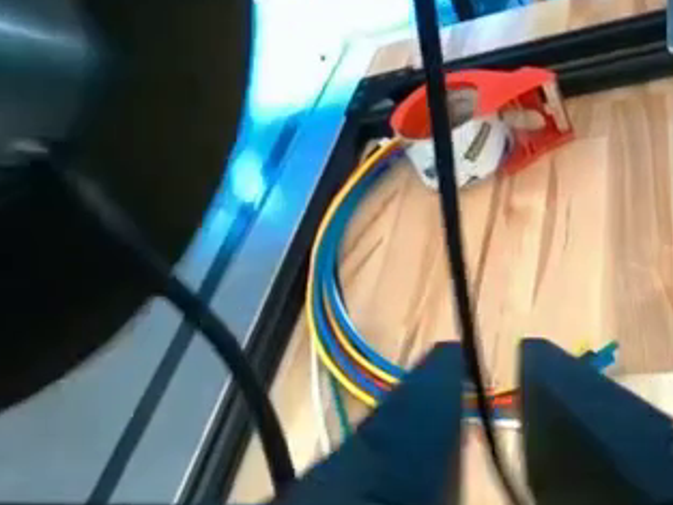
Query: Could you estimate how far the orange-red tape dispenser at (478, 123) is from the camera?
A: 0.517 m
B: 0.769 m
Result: A
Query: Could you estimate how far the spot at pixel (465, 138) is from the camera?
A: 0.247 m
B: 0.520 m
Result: B
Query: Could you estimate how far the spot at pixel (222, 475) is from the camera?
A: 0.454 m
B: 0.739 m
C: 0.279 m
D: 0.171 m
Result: A
